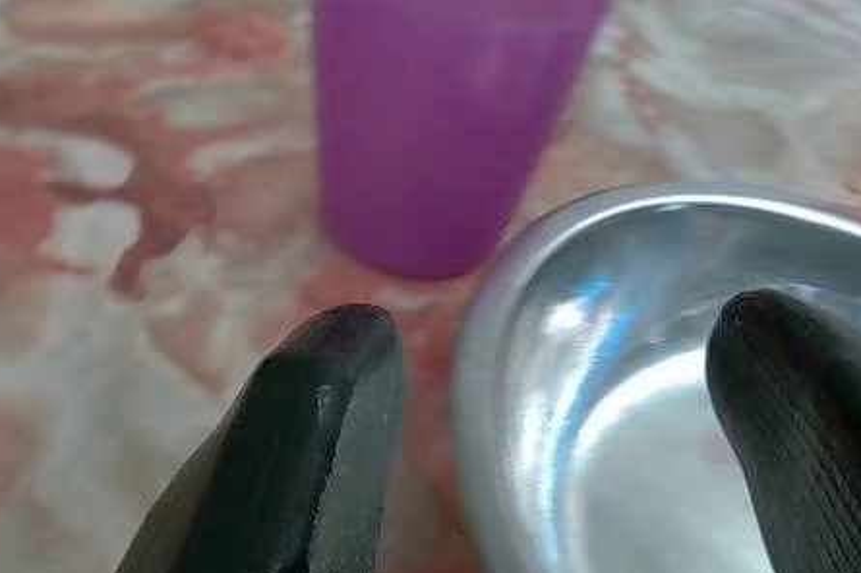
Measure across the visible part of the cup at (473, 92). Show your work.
Physical size ~ 5.6 cm
Edge pixels: (314, 92), (567, 92)
Size in pixels = 567 - 314 = 253 px
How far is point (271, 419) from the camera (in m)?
0.069
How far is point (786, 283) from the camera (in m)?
0.198
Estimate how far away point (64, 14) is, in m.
0.277
